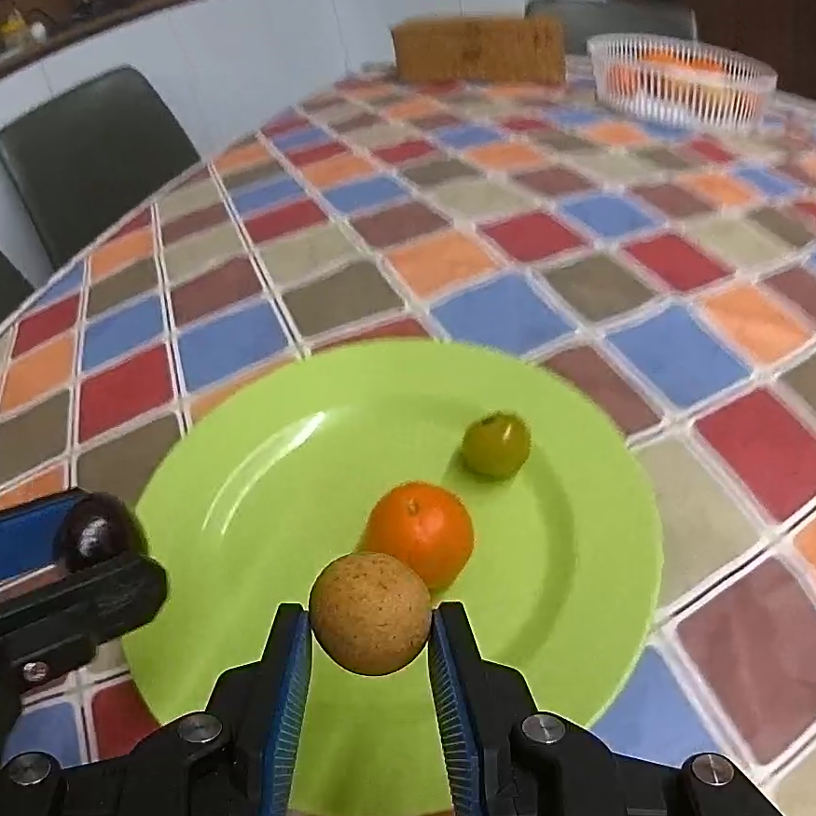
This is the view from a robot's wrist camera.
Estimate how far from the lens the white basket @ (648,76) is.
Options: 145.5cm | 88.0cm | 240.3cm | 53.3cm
53.3cm
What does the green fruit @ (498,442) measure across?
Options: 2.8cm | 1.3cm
2.8cm
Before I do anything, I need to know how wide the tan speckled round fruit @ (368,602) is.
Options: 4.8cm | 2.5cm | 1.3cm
2.5cm
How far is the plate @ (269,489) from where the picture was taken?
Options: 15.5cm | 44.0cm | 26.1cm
26.1cm
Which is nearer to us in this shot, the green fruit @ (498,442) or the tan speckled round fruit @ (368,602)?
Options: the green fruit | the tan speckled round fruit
the tan speckled round fruit
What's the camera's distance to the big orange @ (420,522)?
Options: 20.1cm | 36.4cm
20.1cm
